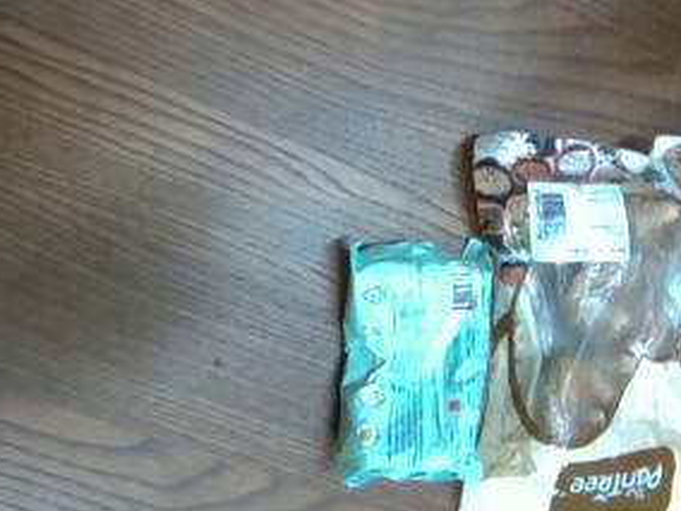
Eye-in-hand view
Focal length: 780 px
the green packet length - 11 centimetres
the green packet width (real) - 7 centimetres
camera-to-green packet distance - 38 centimetres
